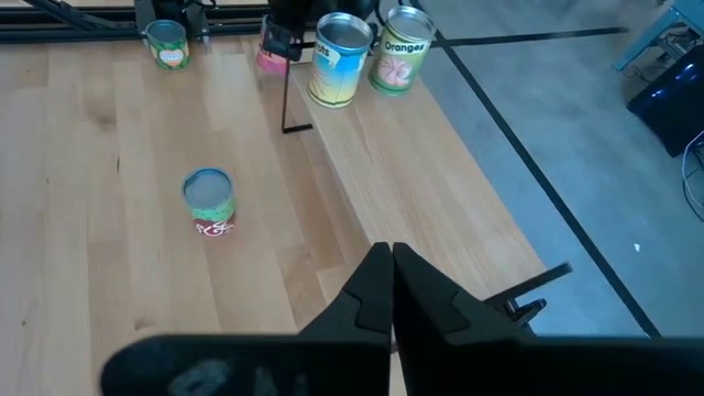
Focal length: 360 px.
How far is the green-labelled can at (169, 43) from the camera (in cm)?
62.0
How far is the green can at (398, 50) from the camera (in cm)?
50.4
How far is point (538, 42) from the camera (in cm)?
271.0
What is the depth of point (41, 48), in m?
0.62
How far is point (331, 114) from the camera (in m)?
0.48
